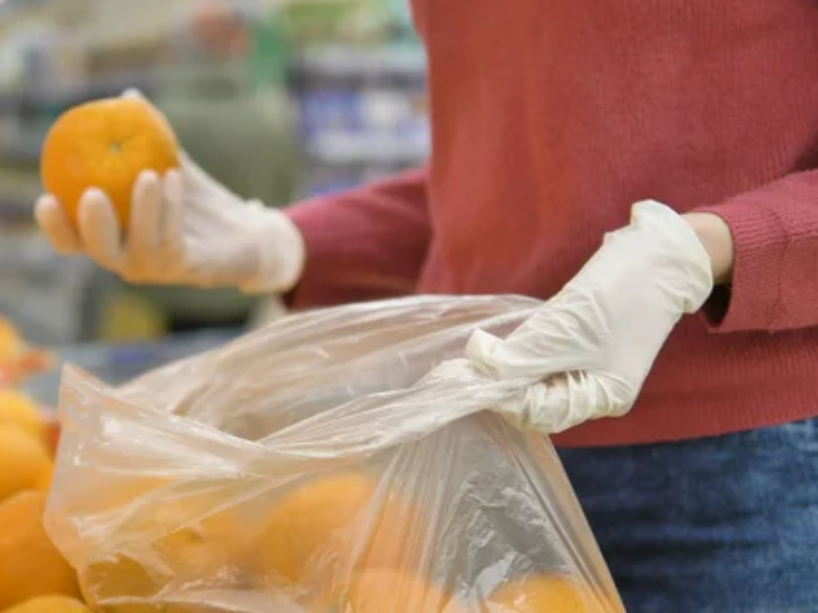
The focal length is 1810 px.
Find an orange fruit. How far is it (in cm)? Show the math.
Position in the image: (332, 527)
Opposite edges: (257, 543), (405, 512)
Apparent span = sqrt((405 - 257)**2 + (543 - 512)**2) = 151 px
Real span ~ 7.4 cm
Depth = focal length * real span / apparent span = 1810 * 7.4 / 151 = 88.7 cm
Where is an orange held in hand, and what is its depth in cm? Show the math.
Position in the image: (106, 152)
Opposite edges: (45, 179), (167, 125)
Apparent span = sqrt((167 - 45)**2 + (179 - 125)**2) = 133 px
Real span ~ 7.8 cm
Depth = focal length * real span / apparent span = 1810 * 7.8 / 133 = 106.2 cm
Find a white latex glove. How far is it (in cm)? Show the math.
Position in the image: (182, 234)
Opposite edges: (35, 215), (303, 249)
Apparent span = sqrt((303 - 35)**2 + (249 - 215)**2) = 270 px
Real span ~ 17.0 cm
Depth = focal length * real span / apparent span = 1810 * 17.0 / 270 = 114.0 cm
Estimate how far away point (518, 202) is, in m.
1.030
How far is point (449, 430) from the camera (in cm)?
89.1
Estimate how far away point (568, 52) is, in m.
0.991
